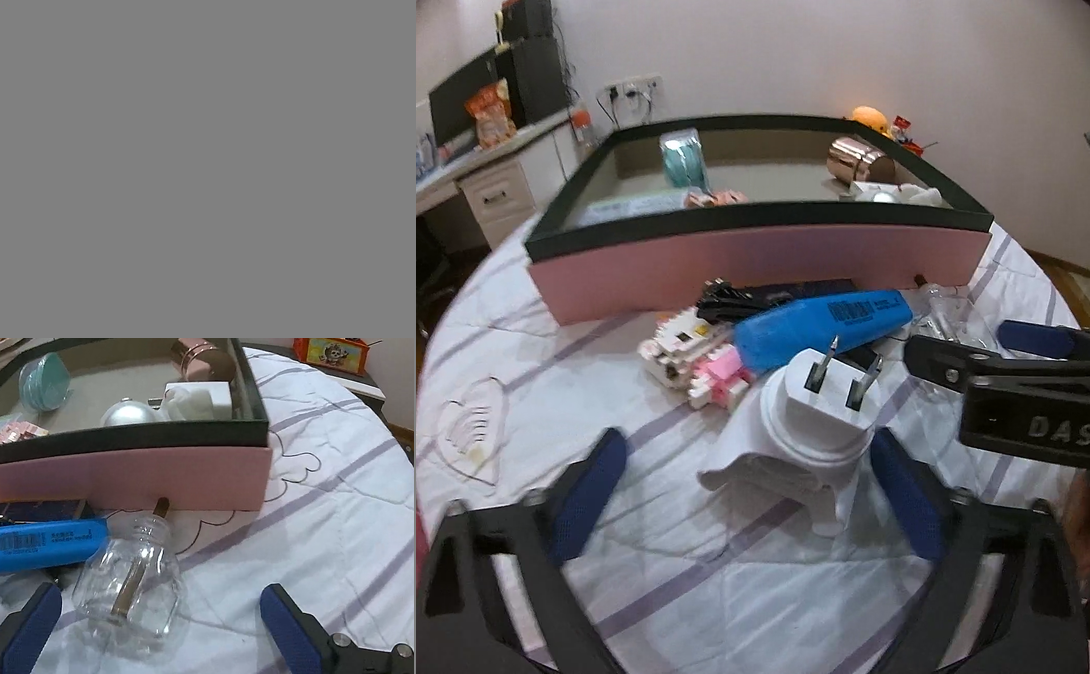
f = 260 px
How much distance separates the camera from point 42,643? In millimeters, please. Answer: Close to 77 mm.
For the log: distance between the rose-gold cylinder located at 203,358 and the teal roll located at 43,381? In millimeters, please. Answer: Roughly 152 mm in a straight line.
Please estimate how far the barcode located at 28,543 lies from the silver dome located at 128,413. In millimeters, please. Answer: Approximately 88 mm.
I need to know: is the teal roll located at 43,381 nearer the camera than the silver dome located at 128,413 is? Answer: No.
How far does the camera sit from the rose-gold cylinder located at 203,358? In millimeters, please. Answer: Roughly 189 mm.
Any idea how far point 20,419 is from the white block located at 206,398? In millimeters, please. Answer: About 163 mm, straight-line.
